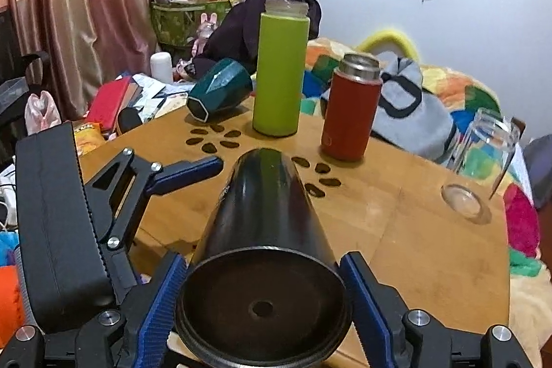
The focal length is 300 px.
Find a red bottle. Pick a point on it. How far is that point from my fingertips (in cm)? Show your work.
Where the fingertips would meet: at (260, 267), depth: about 12.9 cm
Red bottle: at (351, 113), depth: about 33.0 cm
Ahead = object depth - fingertip depth = 33.0 - 12.9 = 20.1 cm
Right of the fingertips: about 10.6 cm
Down from the fingertips: about -11.7 cm
Straight-line distance = sqrt(ahead^2 + right^2 + down^2) = sqrt(20.1^2 + 10.6^2 + (-11.7)^2) = 25.6 cm
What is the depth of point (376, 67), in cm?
30.4
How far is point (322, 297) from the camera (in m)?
0.102
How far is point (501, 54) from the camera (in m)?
1.153
